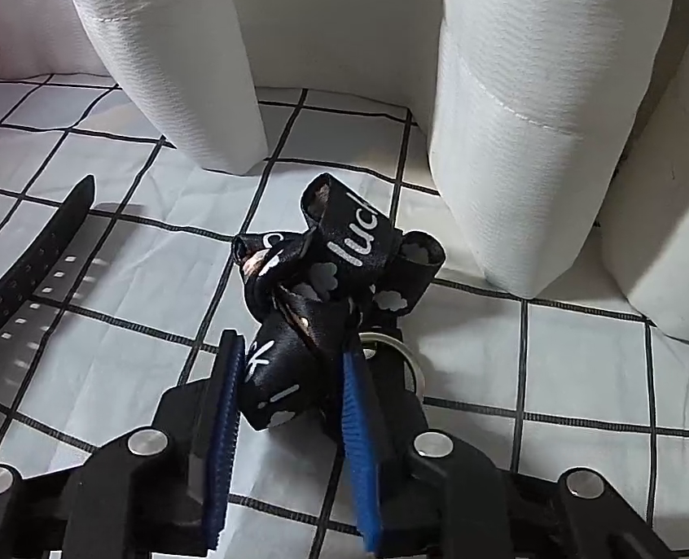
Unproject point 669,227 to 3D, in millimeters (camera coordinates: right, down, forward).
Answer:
(97, -13, 126)

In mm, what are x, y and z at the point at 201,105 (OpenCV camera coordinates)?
(-45, -56, 150)

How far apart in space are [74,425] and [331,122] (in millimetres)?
147

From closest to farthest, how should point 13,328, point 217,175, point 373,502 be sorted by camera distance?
point 373,502
point 13,328
point 217,175

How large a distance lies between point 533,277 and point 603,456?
0.194 feet

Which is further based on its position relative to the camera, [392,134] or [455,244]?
[392,134]

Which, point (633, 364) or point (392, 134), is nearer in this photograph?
point (633, 364)

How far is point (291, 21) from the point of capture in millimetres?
182

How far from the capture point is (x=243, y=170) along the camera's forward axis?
0.575 feet

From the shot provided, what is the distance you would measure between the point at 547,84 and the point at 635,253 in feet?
0.261

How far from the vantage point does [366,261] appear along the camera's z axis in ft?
0.404

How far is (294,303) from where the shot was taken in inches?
4.70

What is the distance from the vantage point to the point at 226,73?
0.477 ft

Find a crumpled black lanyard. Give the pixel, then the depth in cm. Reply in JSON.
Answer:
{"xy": [351, 249], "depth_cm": 12.3}

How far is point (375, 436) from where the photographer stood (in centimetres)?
8.5

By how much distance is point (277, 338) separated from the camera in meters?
0.117

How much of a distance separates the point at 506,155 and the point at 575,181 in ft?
0.062

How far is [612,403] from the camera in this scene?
5.33 inches
